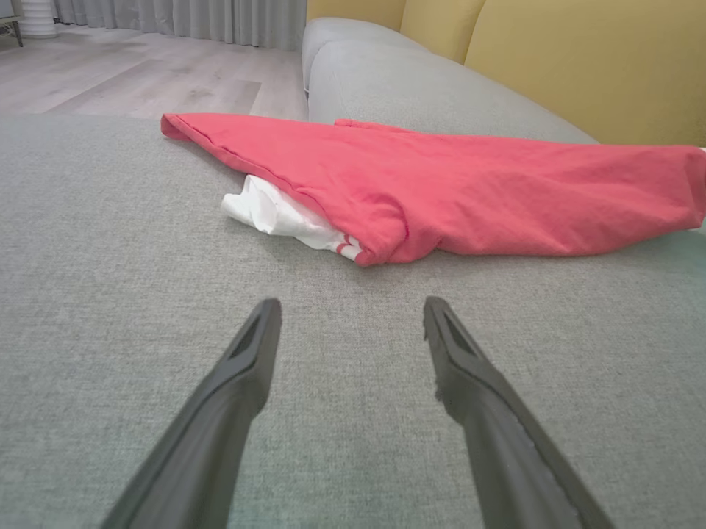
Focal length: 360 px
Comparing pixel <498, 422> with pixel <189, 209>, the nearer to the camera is pixel <498, 422>.
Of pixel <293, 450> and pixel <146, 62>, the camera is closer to pixel <293, 450>.
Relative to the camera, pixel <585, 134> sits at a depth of 0.769 metres.
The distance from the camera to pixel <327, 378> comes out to 0.150 metres.
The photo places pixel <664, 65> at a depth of 0.668 metres.
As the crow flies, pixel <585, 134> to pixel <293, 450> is 0.893 metres.
